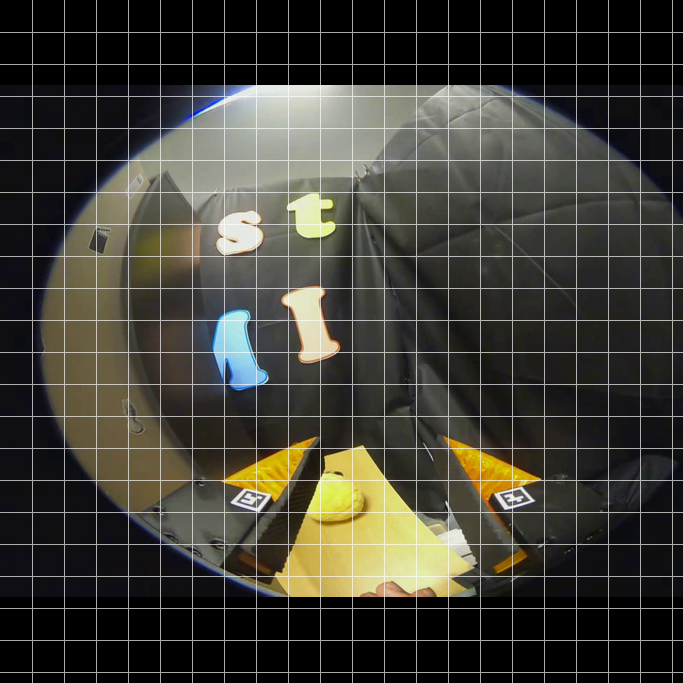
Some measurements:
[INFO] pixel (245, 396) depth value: 79.1 cm.
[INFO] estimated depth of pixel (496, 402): 50.0 cm.
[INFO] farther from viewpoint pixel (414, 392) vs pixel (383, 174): Pixel (414, 392).
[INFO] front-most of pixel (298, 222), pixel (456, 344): Pixel (456, 344).
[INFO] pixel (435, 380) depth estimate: 82.8 cm.
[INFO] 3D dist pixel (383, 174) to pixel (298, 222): 41.8 cm.
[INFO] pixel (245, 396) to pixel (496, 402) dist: 84.3 cm.
